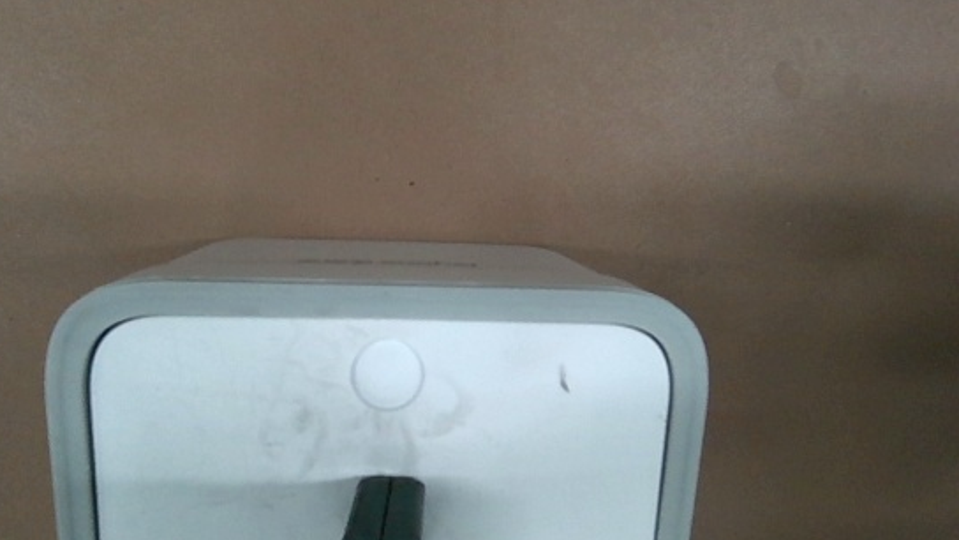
I need the width of the round button at (386,373). In cm, please. Reply in plain English.
I'd say 1.6 cm.
Using depth, how far is the round button at (386,373) from the flat lid at (215,427)? In cm, please. Reply in plain English.
The distance is about 4.0 cm.
